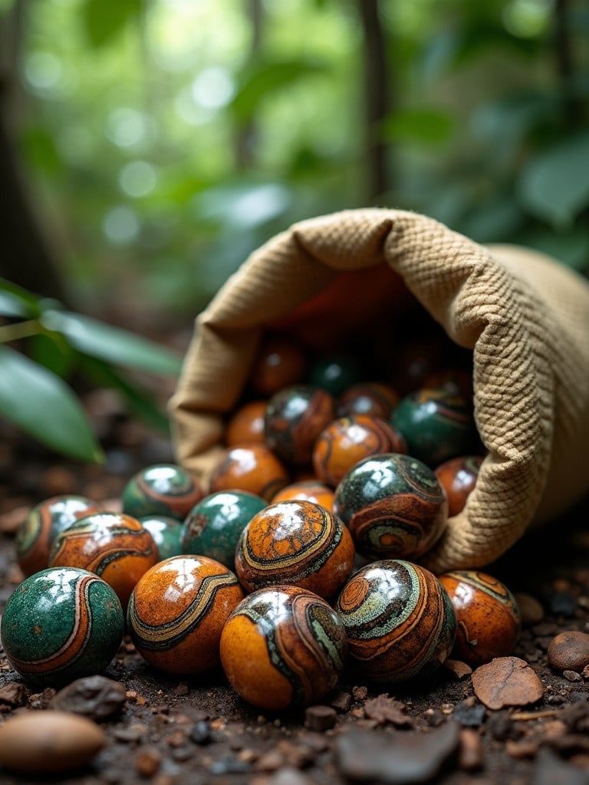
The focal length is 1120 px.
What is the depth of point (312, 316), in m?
0.230
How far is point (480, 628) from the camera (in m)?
0.171
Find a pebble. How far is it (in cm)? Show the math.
Pixel: (91, 697)
Endpoints: (51, 699), (126, 695)
Apparent span = √((126 - 51)² + (699 - 695)²) = 75 px
Real span ≈ 1.0 cm
Distance from the camera = focal length × real span / apparent span = 1120 × 1.0 / 75 = 14.9 cm
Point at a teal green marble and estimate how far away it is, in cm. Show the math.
Pixel: (396, 622)
Endpoints: (374, 562), (416, 677)
Apparent span = √((416 - 374)² + (677 - 562)²) = 122 px
Real span ≈ 1.8 cm
Distance from the camera = focal length × real span / apparent span = 1120 × 1.8 / 122 = 16.5 cm
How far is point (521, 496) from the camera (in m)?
0.181
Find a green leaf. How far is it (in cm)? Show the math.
Pixel: (111, 343)
Endpoints: (42, 316), (179, 368)
Apparent span = √((179 - 42)² + (368 - 316)²) = 147 px
Real span ≈ 3.3 cm
Distance from the camera = focal length × real span / apparent span = 1120 × 3.3 / 147 = 25.1 cm
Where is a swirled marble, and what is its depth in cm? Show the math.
Pixel: (284, 648)
Endpoints: (224, 668), (343, 626)
Apparent span = √((343 - 224)² + (668 - 626)²) = 126 px
Real span ≈ 1.7 cm
Distance from the camera = focal length × real span / apparent span = 1120 × 1.7 / 126 = 15.1 cm
